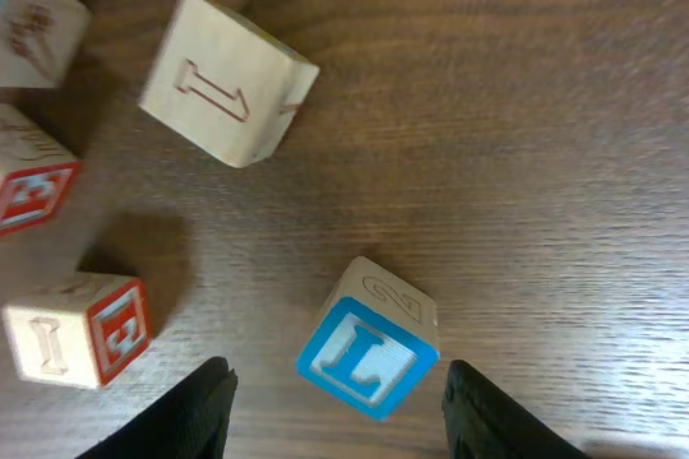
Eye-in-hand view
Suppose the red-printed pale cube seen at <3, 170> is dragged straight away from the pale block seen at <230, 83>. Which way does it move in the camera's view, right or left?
left
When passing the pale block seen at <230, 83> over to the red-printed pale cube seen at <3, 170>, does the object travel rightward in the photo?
no
